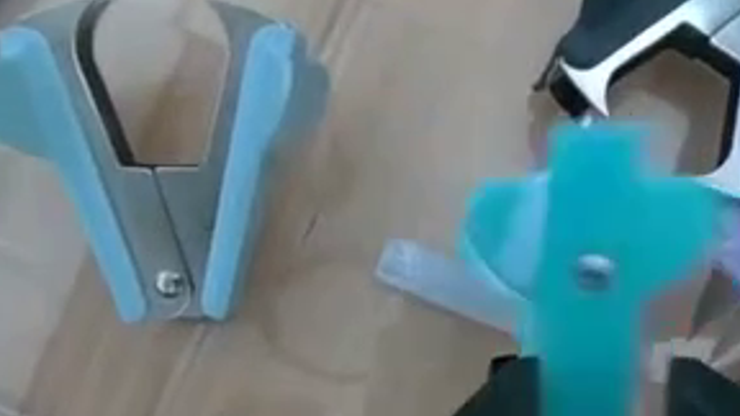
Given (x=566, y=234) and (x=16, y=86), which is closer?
(x=566, y=234)

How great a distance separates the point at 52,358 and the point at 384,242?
0.064m

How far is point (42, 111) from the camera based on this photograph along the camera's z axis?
0.144m

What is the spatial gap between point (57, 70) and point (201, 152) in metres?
0.033

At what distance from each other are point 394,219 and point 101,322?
5.7 cm

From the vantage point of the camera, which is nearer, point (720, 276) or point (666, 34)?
point (720, 276)

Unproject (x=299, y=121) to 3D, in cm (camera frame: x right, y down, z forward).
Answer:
(-1.1, -1.4, 14.7)

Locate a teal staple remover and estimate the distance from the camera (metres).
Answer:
[594, 312], 0.106 metres

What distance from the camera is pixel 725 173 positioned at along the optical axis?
0.434 feet

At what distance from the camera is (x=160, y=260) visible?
5.93 inches

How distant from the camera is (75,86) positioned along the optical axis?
5.69 inches

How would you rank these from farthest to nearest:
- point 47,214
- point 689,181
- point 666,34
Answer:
point 47,214 > point 666,34 > point 689,181

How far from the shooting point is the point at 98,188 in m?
0.146

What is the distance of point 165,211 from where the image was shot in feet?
0.488

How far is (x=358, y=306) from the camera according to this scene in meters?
0.162

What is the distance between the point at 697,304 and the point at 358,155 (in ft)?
0.244

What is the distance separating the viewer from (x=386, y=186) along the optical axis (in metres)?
0.165

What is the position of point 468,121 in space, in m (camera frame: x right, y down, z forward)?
(0.020, -0.017, 0.166)
